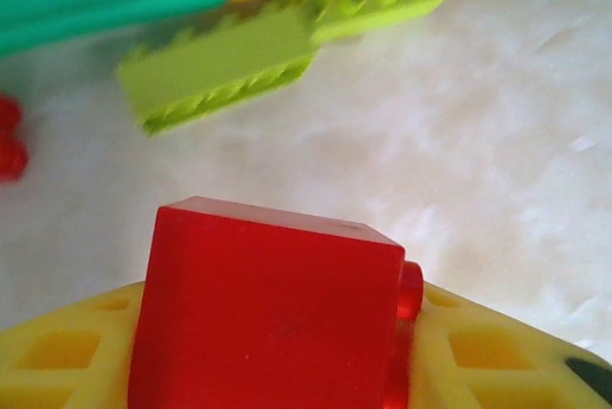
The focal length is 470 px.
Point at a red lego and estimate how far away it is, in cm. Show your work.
Location: (269, 320)
Edges: (142, 303), (411, 341)
Apparent span = √((411 - 142)² + (341 - 303)²) = 272 px
Physical span ≈ 4.1 cm
Distance = focal length · physical span / apparent span = 470 · 4.1 / 272 = 7.1 cm
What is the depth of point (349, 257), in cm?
6.8
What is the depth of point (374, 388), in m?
0.065
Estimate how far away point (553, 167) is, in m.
0.194
